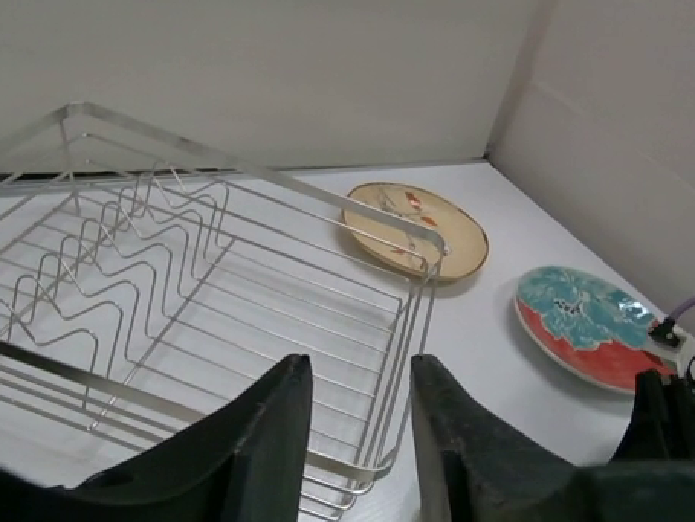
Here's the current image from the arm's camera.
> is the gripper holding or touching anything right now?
nothing that i can see
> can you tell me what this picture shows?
a robot gripper's dark fingers in front of a metal wire dish rack on a white surface, with two decorated plates off to the right.
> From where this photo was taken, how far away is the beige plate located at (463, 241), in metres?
0.783 meters
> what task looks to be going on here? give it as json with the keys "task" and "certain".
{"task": "probably putting plates into the dish rack", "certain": false}
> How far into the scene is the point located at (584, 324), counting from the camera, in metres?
0.721 meters
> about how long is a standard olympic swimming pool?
50 meters
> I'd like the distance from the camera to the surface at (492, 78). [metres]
0.990 meters
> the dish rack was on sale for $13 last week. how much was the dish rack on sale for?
it was on sale for $13.
